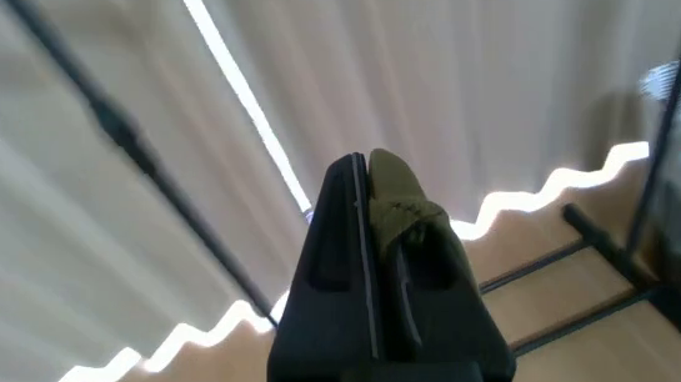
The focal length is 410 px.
[request] How far into the scene is the surface at column 334, row 229, counting from the camera?
[reply] 4 in
[request] How far into the scene is the surface at column 264, row 195, counting from the camera?
[reply] 35 in
[request] How far into the scene is the surface at column 140, row 331, counting from the camera?
[reply] 43 in
[request] How far into the scene is the surface at column 106, row 80, counting from the camera?
[reply] 25 in
